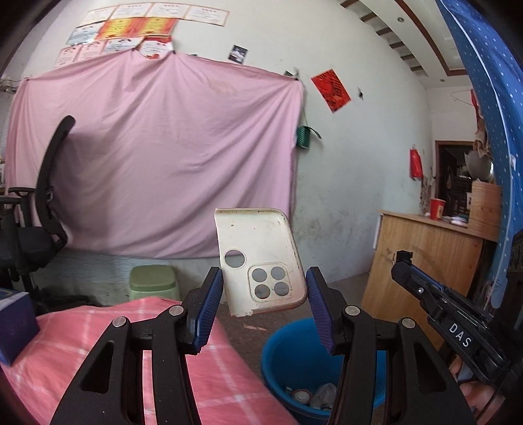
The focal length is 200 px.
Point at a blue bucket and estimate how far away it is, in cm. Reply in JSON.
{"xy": [304, 360], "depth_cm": 40.1}
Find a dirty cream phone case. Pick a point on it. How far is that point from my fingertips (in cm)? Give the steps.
Where the fingertips would meet: at (262, 272), depth ≈ 13.1 cm
Dirty cream phone case: at (258, 258), depth ≈ 12.5 cm
Forward = object depth - fingertip depth = 12.5 - 13.1 = -0.6 cm
Right of the fingertips ≈ -0.2 cm
Down from the fingertips ≈ -1.1 cm
Straight-line distance = sqrt(forward^2 + right^2 + down^2) = sqrt((-0.6)^2 + (-0.2)^2 + (-1.1)^2) = 1.3 cm
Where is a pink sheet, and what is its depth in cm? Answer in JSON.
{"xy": [157, 163], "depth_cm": 87.1}
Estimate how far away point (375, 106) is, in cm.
153.9
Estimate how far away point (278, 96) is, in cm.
106.7
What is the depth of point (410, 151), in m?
1.961
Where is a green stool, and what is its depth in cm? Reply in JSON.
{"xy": [152, 283], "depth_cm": 76.6}
